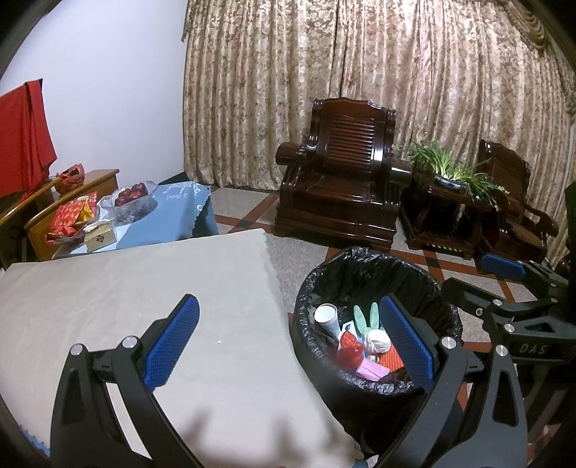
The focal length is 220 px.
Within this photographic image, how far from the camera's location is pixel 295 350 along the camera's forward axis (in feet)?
1.147

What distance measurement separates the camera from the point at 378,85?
4.960ft

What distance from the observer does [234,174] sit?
2.352m

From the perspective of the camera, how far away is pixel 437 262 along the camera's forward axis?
1355mm

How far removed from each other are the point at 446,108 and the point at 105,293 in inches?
96.39

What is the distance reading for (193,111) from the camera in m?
2.107

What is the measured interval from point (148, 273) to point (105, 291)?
5.27 inches

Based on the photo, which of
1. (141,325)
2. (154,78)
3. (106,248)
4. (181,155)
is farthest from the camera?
(181,155)

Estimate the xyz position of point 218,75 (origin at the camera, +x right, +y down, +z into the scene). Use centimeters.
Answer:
(-77.2, -171.6, 180.8)

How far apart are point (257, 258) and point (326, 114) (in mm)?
1588

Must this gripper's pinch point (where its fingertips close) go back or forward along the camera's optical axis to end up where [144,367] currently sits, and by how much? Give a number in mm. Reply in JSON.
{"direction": "back", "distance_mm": 77}

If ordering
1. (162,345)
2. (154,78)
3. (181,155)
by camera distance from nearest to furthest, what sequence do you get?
(162,345), (154,78), (181,155)

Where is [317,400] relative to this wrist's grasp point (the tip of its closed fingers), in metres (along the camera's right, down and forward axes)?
(0.041, 0.212, 0.134)

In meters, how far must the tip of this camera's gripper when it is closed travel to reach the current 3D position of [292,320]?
0.273

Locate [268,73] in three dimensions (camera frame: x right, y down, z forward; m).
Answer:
(-0.218, -1.608, 1.749)

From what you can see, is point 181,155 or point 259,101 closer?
point 259,101

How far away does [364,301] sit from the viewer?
51.1 centimetres

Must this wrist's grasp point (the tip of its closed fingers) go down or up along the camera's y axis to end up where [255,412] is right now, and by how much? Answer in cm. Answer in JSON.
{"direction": "down", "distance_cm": 21.6}

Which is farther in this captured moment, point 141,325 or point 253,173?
point 253,173

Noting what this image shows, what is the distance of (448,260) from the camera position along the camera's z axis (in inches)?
53.98

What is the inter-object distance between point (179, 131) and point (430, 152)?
2608 millimetres

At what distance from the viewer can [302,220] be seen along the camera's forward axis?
145.4 cm

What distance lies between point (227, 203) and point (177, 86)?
5.242 feet

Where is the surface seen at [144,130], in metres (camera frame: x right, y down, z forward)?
(-1.476, -1.077, 1.693)

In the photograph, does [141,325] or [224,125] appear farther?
[224,125]

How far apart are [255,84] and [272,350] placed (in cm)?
229.9

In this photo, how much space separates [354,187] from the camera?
1518 millimetres
